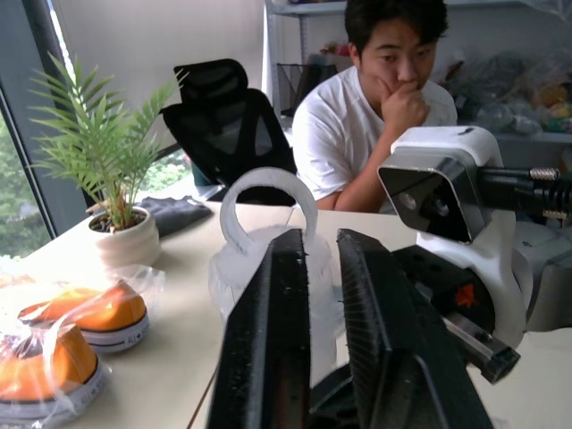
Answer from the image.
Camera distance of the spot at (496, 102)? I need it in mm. roughly 1381 mm
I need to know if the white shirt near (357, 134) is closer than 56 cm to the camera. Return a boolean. false
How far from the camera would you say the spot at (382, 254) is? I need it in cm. roughly 8 cm
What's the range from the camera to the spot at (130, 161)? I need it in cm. roughly 46 cm
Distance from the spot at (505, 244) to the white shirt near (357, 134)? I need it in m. roughly 0.74 m
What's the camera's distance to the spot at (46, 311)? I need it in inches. roughly 13 in
